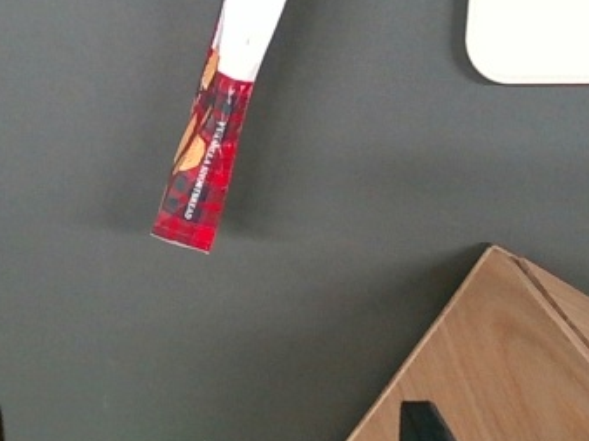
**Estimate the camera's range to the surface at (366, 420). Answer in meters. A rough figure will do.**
I'd estimate 0.60 meters.

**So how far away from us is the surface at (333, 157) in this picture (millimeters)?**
Somewhere near 533 millimeters.

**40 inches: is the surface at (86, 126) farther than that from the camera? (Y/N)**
N

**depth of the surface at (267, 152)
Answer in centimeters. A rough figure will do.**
53 centimeters from the camera.

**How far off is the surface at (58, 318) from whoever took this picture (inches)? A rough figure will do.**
Its depth is about 23 inches.

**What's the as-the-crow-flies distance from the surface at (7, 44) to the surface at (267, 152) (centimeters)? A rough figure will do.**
Roughly 22 centimeters.

